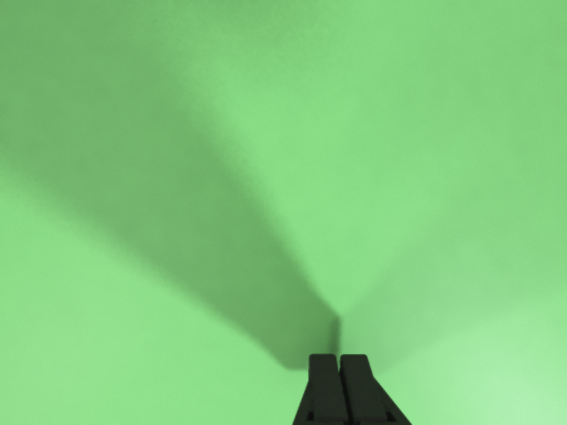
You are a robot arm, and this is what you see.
(1) How far apart are the spot at pixel 370,88 and the spot at pixel 73,253 in real space, point to point?
A: 0.038 m
B: 0.080 m
Solution: B: 0.080 m
(2) Estimate the camera's range to the spot at pixel 73,253.
A: 0.091 m
B: 0.186 m
C: 0.044 m
D: 0.383 m
Solution: A: 0.091 m
(3) What's the camera's distance to the spot at pixel 71,274?
A: 0.092 m
B: 0.049 m
Solution: A: 0.092 m
(4) How far is the spot at pixel 410,115 from me, looking through this camera?
A: 0.080 m
B: 0.117 m
Solution: A: 0.080 m
(5) What's the distance to the spot at pixel 3,299 from the camera position?
A: 0.095 m
B: 0.012 m
C: 0.023 m
D: 0.047 m
Solution: A: 0.095 m
(6) I'm wondering how far the spot at pixel 424,297 is from the spot at pixel 427,311. Give it in m.
Solution: 0.004 m
(7) Give me the range from the camera to the spot at pixel 424,297.
A: 0.286 m
B: 0.164 m
C: 0.094 m
Solution: C: 0.094 m
(8) From this vantage point, how far off is the spot at pixel 370,88?
A: 0.136 m
B: 0.046 m
C: 0.079 m
D: 0.235 m
Solution: C: 0.079 m
